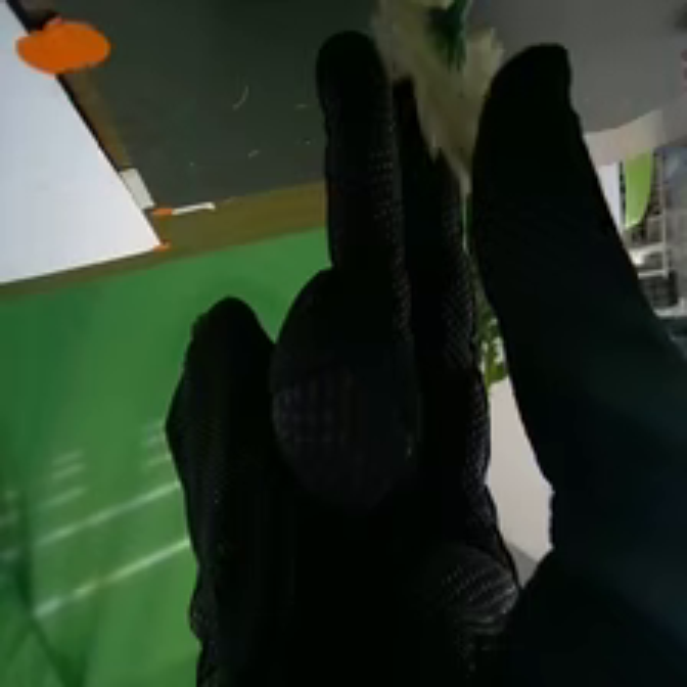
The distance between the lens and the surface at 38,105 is 11 centimeters.
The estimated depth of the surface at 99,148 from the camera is 13 centimeters.
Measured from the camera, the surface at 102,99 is 11 centimeters away.
